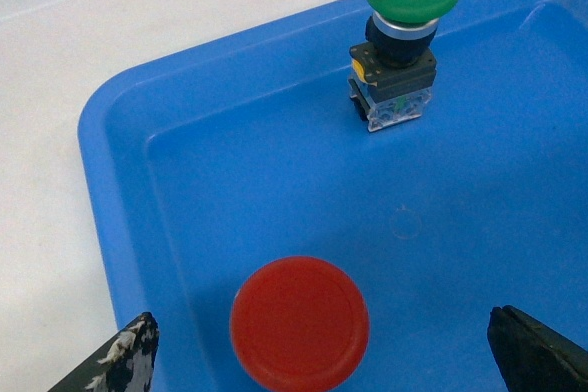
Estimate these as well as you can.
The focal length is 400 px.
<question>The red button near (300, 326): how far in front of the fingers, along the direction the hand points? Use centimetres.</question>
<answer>0.7 cm</answer>
